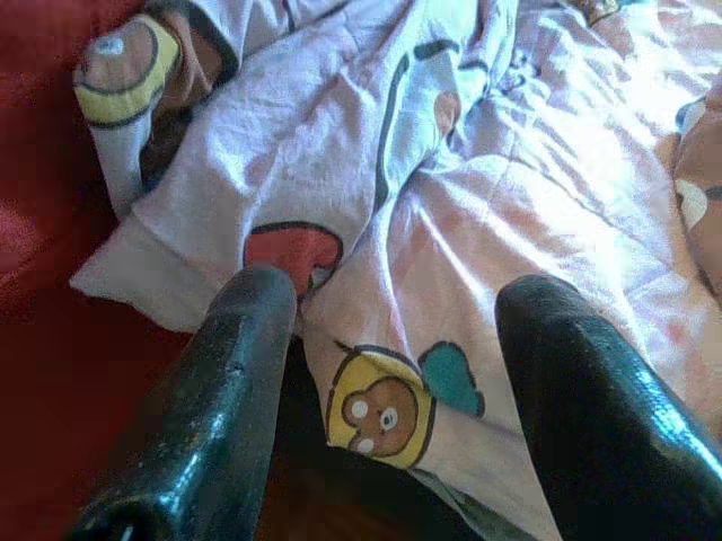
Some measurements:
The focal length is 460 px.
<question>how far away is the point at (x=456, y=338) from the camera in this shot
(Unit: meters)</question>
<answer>About 0.258 meters.</answer>
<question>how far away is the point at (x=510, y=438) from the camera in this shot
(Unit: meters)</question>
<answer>About 0.262 meters.</answer>
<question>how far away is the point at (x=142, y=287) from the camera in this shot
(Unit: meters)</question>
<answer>About 0.240 meters.</answer>
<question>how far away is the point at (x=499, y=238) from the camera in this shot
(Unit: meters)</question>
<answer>About 0.269 meters.</answer>
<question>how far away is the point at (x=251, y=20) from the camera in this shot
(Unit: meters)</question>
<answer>About 0.252 meters.</answer>
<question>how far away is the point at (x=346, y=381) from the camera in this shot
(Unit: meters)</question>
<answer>About 0.259 meters.</answer>
